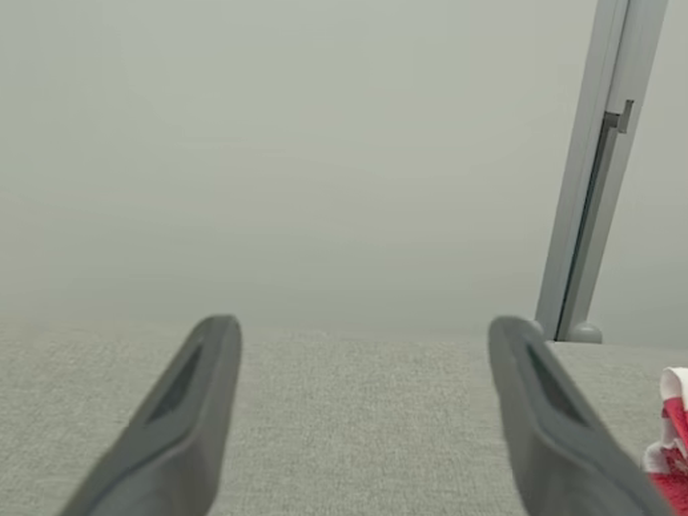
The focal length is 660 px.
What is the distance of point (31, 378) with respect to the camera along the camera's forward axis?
15.74 inches

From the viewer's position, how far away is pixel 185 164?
73.7 cm

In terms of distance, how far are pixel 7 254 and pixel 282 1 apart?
43.8 centimetres

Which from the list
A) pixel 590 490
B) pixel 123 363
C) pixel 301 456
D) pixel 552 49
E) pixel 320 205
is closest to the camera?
pixel 590 490

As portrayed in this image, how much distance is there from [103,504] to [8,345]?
16.78 inches

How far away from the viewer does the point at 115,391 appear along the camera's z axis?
1.266ft

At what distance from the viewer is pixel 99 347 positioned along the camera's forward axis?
1.453ft

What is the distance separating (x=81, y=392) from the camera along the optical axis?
38.3cm

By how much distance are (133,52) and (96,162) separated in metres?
0.130

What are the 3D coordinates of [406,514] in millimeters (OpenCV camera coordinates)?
(28, 117, 292)

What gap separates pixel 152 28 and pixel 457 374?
1.597ft

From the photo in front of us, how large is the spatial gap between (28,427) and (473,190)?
1.683 feet

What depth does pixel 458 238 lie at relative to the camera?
0.745m

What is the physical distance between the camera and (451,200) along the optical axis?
73.0cm

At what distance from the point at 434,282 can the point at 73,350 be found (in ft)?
1.432

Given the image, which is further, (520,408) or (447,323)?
(447,323)

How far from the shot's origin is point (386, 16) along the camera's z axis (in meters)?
0.664

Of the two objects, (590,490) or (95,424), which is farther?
(95,424)

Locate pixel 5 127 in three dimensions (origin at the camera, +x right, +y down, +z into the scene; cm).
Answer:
(-36.6, -14.2, 73.5)

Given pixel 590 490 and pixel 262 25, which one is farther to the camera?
pixel 262 25

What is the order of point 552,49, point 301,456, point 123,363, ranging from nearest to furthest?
point 301,456
point 123,363
point 552,49

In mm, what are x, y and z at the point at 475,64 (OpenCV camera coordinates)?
(136, -199, 675)

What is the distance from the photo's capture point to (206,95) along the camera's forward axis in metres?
0.707
